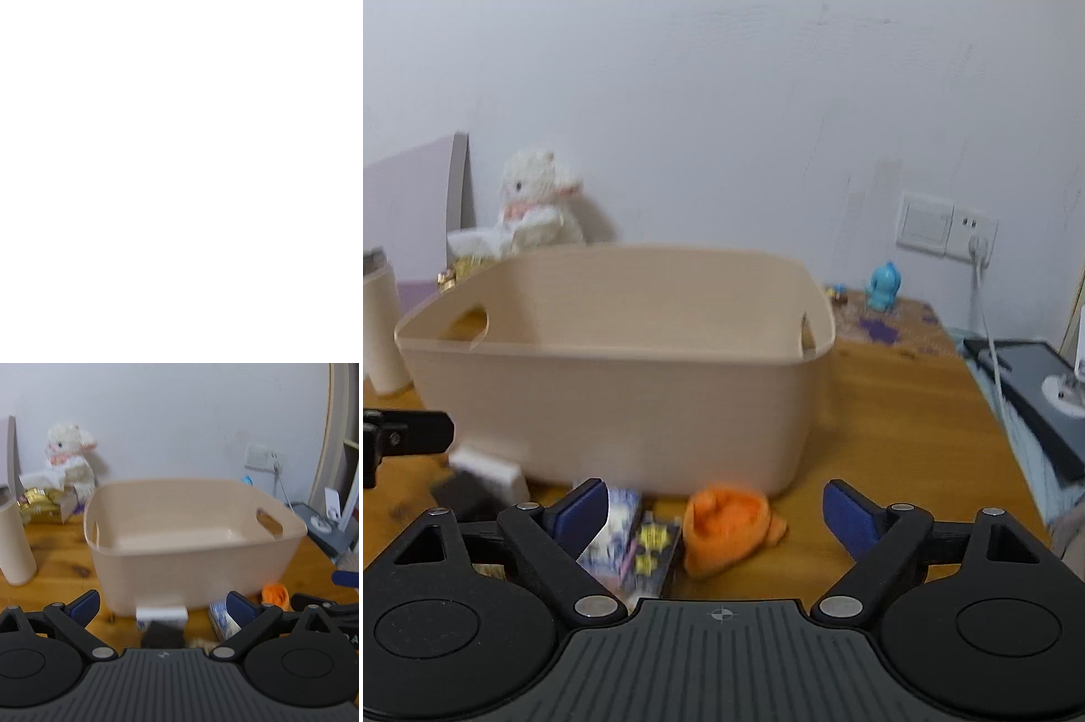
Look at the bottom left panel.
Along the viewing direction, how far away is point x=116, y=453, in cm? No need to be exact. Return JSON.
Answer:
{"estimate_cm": 57}
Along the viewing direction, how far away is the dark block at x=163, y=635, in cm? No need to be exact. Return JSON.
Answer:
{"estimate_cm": 20}
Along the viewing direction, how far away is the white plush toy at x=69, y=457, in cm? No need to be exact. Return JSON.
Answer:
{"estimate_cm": 45}
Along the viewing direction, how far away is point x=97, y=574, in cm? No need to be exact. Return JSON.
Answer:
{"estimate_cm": 20}
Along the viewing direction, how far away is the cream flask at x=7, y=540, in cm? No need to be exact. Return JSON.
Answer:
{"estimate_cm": 22}
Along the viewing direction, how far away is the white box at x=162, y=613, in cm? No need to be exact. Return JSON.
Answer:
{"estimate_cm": 23}
